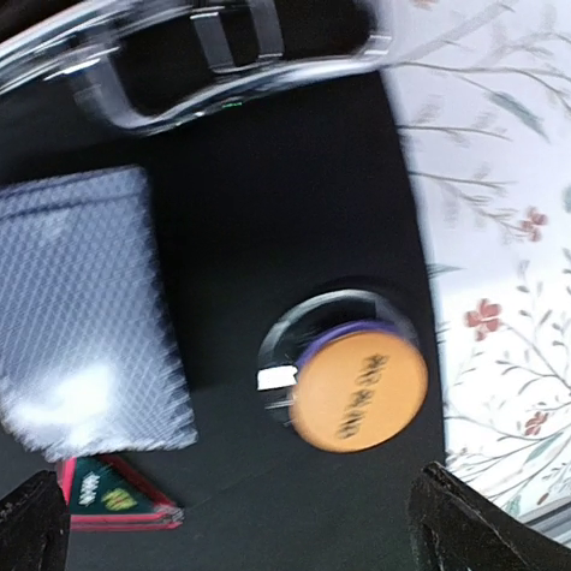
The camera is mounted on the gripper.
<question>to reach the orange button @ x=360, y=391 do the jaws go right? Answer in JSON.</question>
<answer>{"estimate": true}</answer>
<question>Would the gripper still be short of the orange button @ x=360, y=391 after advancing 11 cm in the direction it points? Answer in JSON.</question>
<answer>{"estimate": false}</answer>
